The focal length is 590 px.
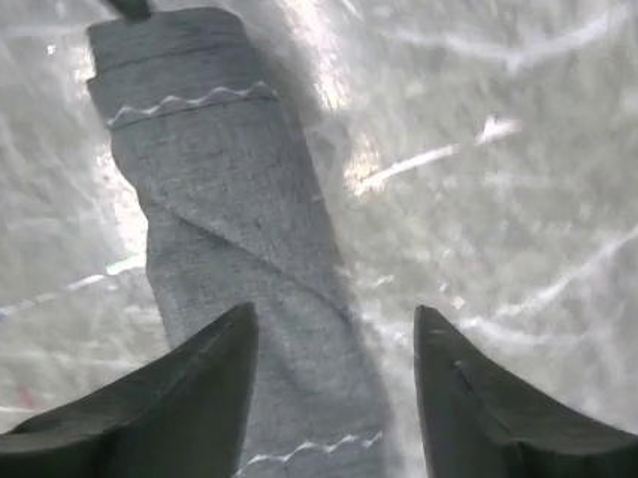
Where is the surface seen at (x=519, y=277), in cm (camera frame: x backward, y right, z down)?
(-30.9, 10.8, 2.0)

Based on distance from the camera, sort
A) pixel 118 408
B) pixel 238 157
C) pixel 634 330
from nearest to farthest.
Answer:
1. pixel 118 408
2. pixel 238 157
3. pixel 634 330

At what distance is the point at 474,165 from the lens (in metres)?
0.313

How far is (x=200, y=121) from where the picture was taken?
0.281m

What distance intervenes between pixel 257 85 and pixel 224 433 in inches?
8.17

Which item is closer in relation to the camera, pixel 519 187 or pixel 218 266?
pixel 218 266

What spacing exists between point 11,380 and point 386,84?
0.843 feet

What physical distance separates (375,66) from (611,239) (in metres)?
0.158

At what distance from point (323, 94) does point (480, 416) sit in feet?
0.858

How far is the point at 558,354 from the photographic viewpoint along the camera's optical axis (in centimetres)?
30.7

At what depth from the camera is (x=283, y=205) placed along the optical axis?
0.289 m

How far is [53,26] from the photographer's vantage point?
327 millimetres

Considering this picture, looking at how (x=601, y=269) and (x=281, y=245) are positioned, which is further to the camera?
(x=601, y=269)

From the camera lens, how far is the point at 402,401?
12.23 inches

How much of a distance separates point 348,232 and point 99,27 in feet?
0.508

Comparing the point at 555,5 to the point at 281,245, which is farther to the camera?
the point at 555,5

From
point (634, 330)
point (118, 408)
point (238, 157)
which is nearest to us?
point (118, 408)

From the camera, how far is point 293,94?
0.319 metres

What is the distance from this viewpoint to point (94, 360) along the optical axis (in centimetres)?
32.0

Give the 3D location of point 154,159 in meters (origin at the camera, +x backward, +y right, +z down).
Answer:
(-0.281, -0.077, -0.037)

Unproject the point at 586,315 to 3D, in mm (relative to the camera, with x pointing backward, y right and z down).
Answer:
(-307, 144, 41)

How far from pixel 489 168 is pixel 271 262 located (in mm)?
128

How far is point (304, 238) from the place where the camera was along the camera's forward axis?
29.0cm
